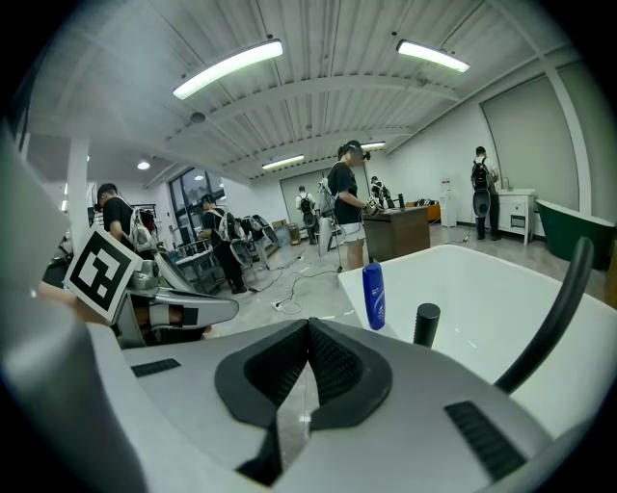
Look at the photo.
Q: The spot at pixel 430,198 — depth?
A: Around 336.0 centimetres
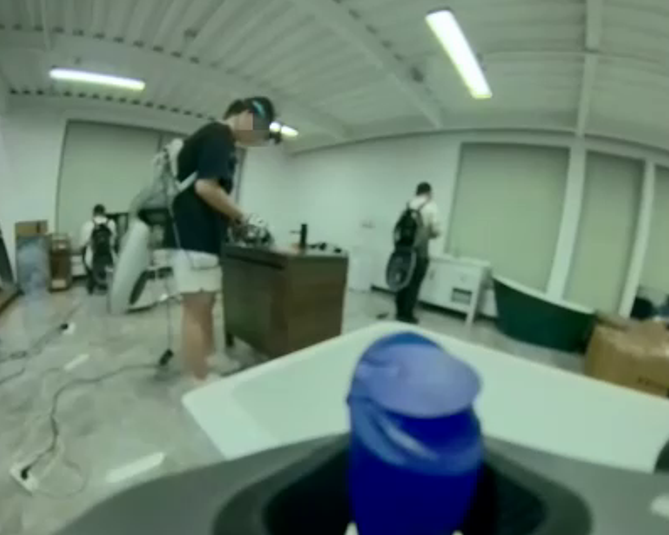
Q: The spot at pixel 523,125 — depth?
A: Around 249.3 centimetres
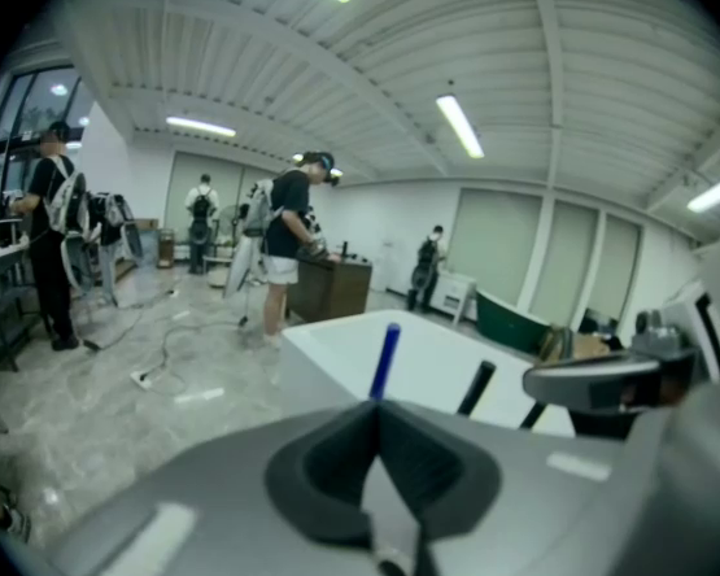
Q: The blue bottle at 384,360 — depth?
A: Around 35.9 centimetres
